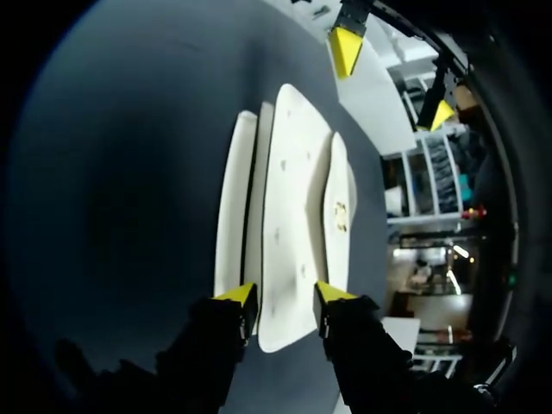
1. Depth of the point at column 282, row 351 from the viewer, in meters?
0.177 m
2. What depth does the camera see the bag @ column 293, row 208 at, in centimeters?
12.9 cm
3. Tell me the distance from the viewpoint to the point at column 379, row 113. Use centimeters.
37.3 cm
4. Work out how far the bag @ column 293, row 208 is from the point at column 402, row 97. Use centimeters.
347.9 cm
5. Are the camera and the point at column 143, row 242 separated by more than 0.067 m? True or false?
true
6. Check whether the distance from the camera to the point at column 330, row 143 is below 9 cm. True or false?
false
